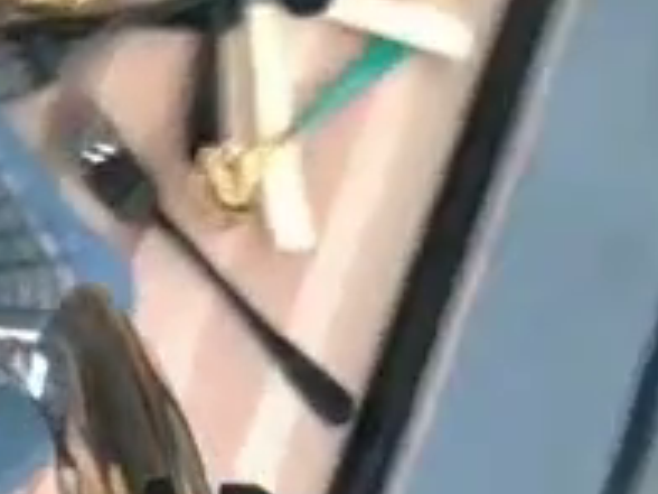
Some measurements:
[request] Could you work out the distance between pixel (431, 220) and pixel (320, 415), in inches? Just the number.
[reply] 4.6
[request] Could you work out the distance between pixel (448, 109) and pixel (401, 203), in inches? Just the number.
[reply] 2.3
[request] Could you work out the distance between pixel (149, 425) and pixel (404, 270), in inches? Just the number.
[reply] 17.6
